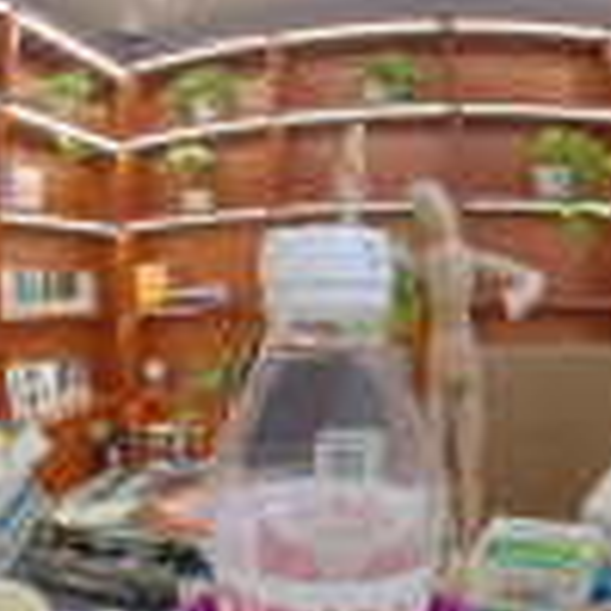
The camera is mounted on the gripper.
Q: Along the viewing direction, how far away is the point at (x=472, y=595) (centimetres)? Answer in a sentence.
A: Looking through the camera, the point at (x=472, y=595) is about 30.1cm away.
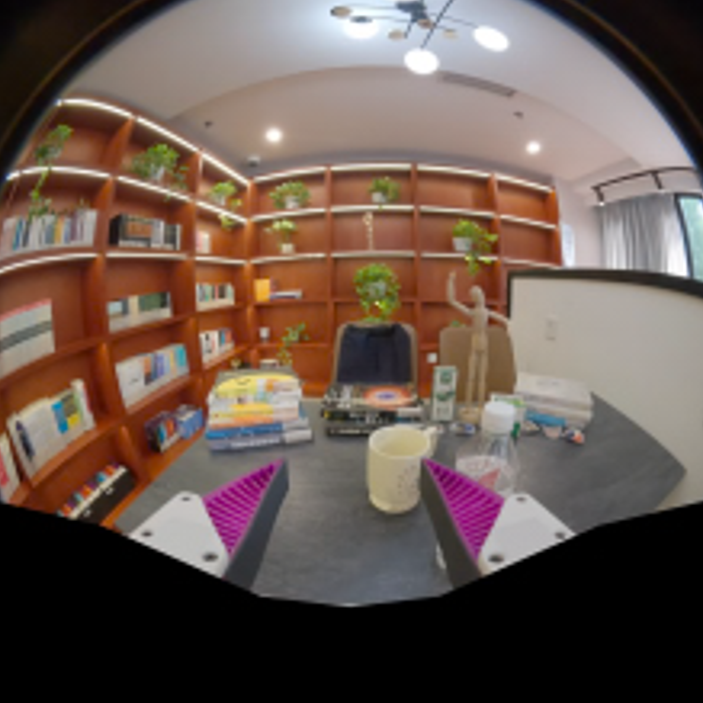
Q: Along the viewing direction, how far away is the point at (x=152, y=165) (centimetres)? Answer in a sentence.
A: Looking through the camera, the point at (x=152, y=165) is about 100.0cm away.
